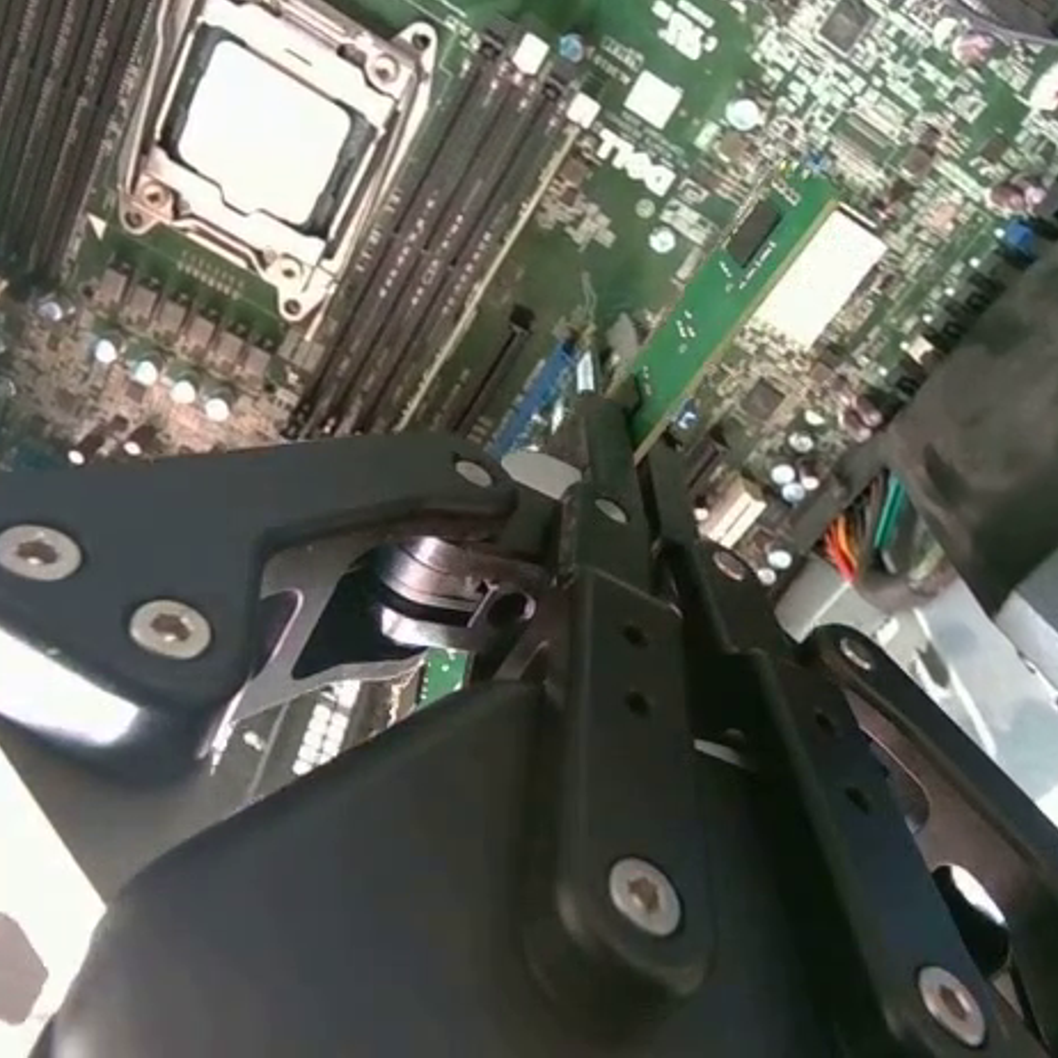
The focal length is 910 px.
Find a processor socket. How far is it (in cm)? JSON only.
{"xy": [278, 113], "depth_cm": 26.8}
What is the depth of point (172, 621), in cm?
7.5
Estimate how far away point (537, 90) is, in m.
0.265
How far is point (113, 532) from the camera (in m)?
0.080
